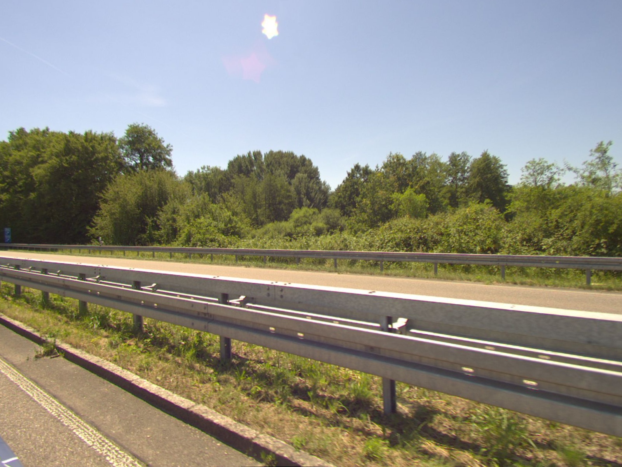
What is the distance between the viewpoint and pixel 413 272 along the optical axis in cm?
1316

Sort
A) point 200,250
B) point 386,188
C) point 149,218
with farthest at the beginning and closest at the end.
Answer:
point 149,218 → point 386,188 → point 200,250

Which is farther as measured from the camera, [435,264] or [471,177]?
[471,177]

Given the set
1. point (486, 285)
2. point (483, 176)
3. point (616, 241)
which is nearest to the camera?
point (486, 285)

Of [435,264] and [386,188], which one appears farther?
[386,188]

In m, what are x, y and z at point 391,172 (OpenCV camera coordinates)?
(7.79, -5.77, 38.31)

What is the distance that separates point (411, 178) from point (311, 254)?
85.4 feet

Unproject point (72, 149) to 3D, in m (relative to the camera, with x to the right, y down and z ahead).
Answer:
(-28.95, -9.89, 45.25)

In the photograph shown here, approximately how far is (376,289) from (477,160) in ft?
207

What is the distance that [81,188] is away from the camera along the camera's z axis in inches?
1760

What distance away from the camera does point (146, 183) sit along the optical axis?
123 ft

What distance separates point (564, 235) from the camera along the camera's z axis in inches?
582

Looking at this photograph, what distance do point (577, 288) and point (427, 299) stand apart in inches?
173

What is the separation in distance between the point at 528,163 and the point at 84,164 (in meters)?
46.1

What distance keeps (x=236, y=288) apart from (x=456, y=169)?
65393 millimetres

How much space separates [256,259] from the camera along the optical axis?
20.5m

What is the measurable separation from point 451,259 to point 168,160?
45433 mm

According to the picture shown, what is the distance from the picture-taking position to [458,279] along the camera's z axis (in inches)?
474

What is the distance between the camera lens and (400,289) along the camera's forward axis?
994cm

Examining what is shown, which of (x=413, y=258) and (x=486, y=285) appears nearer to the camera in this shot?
(x=486, y=285)

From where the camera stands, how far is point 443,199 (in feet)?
125

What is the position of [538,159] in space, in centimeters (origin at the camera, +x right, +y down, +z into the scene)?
(857, -270, 1523)

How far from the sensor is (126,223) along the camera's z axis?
3594 cm
